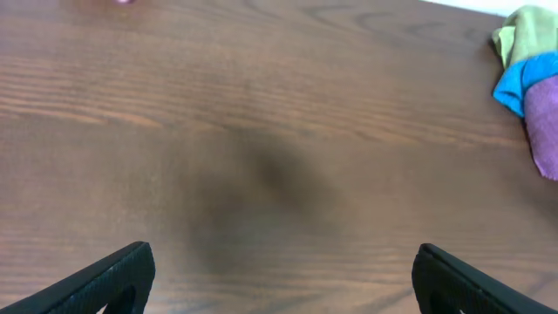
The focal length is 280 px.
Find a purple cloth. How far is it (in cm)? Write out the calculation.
Position in the image: (541, 96)
Edge pixels: (540, 81), (540, 173)
Span in pixels = 173 - 81 = 92 px
True span ~ 14.7 cm
Depth = focal length * true span / span in pixels = 280 * 14.7 / 92 = 44.7 cm
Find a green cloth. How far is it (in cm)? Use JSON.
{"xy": [526, 38], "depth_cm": 51.9}
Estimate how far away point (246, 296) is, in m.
0.26
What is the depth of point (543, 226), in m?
0.38
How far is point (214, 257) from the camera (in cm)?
27.2
